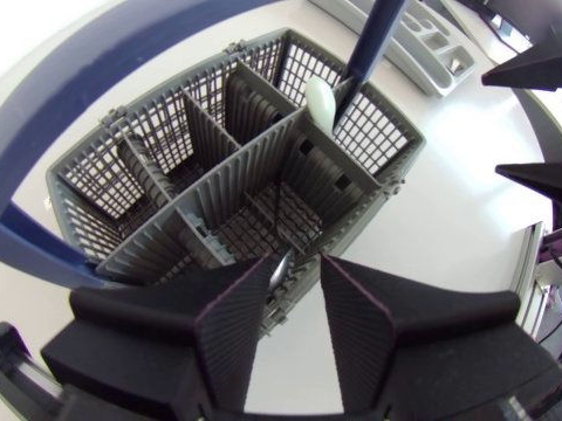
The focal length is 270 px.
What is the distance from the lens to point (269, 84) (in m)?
0.178

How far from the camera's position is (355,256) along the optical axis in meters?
0.259

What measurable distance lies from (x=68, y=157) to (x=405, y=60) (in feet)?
1.491

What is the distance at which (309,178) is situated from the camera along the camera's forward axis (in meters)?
0.214

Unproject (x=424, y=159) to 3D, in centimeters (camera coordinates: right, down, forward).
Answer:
(19.5, -6.7, 31.9)

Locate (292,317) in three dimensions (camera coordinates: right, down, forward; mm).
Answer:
(9, 99, 230)

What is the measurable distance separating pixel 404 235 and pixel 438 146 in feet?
0.532

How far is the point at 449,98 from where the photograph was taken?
0.382 m

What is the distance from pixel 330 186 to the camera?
20.3 centimetres

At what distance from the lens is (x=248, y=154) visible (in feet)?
0.526

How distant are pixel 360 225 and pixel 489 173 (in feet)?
1.207

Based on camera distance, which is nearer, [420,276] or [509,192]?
[420,276]

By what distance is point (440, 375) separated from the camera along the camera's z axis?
30mm

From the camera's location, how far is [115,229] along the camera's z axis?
0.205 meters

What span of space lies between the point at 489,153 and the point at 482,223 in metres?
0.156

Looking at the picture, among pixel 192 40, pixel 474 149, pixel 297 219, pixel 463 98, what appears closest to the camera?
pixel 297 219

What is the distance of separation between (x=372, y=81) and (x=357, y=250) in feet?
0.851

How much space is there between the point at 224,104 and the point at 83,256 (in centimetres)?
16.6

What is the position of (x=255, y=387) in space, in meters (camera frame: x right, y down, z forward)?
(-0.025, 0.162, 0.203)

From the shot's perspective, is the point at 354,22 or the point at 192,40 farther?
the point at 354,22

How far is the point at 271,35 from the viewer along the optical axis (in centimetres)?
18.3

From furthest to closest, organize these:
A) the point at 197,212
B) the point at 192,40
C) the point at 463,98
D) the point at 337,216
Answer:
the point at 463,98, the point at 192,40, the point at 337,216, the point at 197,212

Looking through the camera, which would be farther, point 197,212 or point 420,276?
point 420,276
